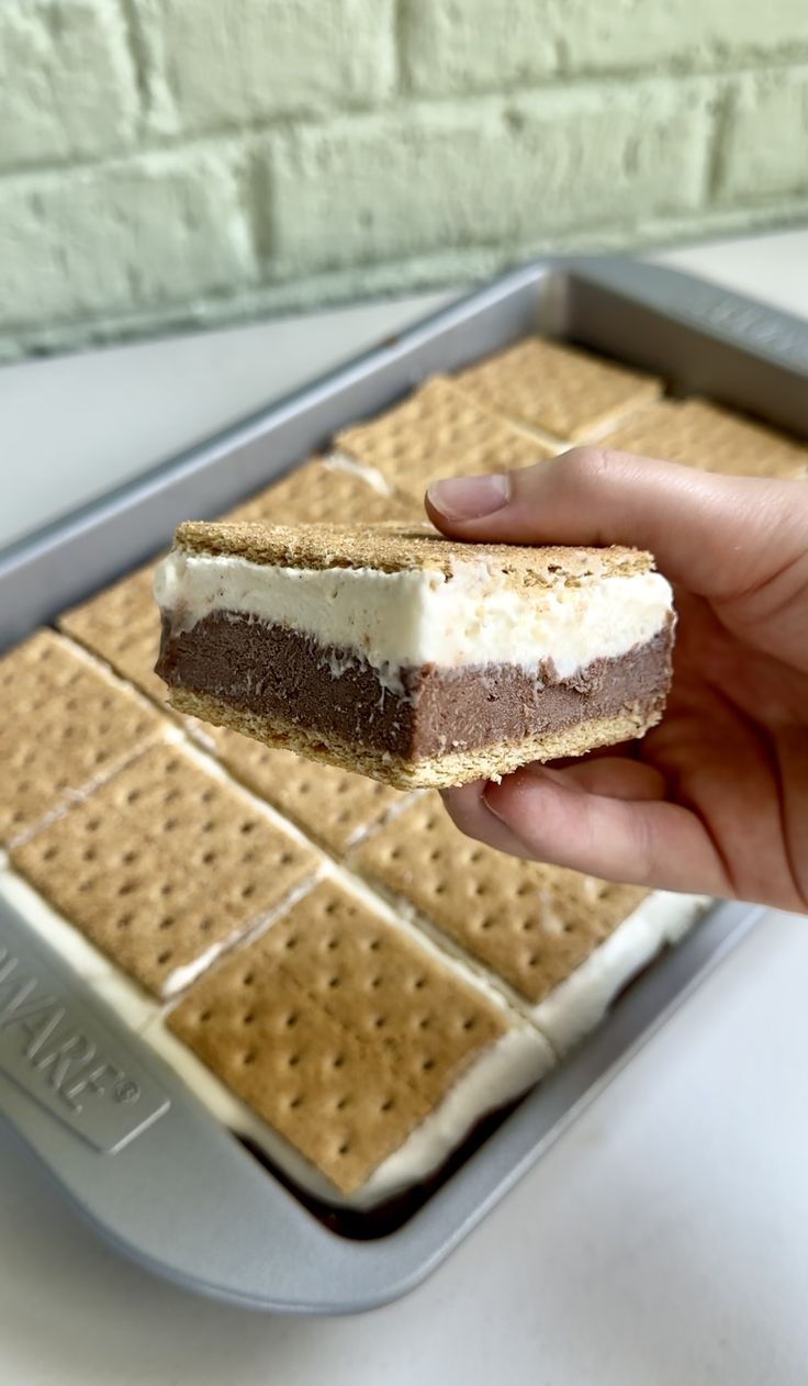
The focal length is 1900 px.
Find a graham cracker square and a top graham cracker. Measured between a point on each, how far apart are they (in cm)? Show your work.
Graham cracker square: at (334, 1031), depth ≈ 35.3 cm
Top graham cracker: at (404, 550), depth ≈ 29.7 cm
Offset in the image plane ≈ 8.6 cm
Depth offset = 35.3 − 29.7 = 5.6 cm
Total distance = √(offset in the image plane² + depth offset²) = √(8.6² + 5.6²) = 10.3 cm
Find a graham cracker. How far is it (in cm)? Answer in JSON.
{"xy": [421, 767], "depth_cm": 29.5}
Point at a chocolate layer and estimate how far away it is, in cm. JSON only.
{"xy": [423, 694], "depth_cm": 29.1}
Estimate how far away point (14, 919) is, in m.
0.37
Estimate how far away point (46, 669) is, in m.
0.43
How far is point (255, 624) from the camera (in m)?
0.32
